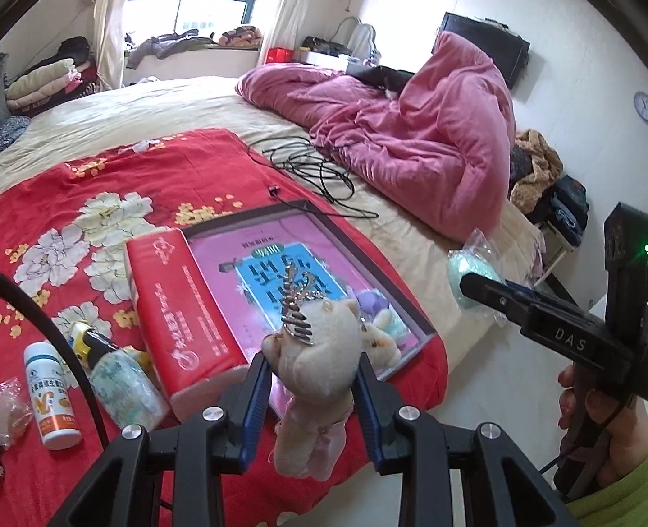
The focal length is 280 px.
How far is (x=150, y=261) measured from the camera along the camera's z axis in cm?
23.0

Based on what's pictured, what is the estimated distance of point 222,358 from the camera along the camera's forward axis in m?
0.193

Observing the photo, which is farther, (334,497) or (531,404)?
(531,404)

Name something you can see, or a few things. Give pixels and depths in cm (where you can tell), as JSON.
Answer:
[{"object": "shallow box", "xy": [422, 331], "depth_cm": 34.7}, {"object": "black cable", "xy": [311, 168]}, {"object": "small plush toy", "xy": [379, 335], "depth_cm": 26.8}, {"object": "pink quilt", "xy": [422, 122], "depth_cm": 58.7}, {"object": "red tissue pack", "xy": [185, 307], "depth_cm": 21.2}, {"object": "cream plush bear keychain", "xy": [315, 362], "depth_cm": 9.7}]

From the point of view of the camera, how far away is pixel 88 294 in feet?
0.842

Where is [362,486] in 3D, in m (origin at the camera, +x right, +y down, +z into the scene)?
(0.117, 0.608, 0.577)

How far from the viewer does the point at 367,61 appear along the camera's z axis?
2.325 meters

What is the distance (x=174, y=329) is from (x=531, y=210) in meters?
1.877

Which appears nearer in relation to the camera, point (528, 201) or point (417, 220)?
point (417, 220)

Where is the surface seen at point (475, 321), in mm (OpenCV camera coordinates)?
(284, 103, 454)

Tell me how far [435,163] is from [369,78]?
0.646 meters

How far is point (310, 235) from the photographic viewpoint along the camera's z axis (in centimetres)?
44.6

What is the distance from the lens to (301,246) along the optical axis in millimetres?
424

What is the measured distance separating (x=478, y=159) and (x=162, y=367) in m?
0.568

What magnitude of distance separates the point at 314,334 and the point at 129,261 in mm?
225

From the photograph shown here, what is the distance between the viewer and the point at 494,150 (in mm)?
418

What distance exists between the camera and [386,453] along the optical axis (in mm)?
61

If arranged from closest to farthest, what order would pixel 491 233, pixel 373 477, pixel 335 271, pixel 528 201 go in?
pixel 335 271 < pixel 491 233 < pixel 373 477 < pixel 528 201
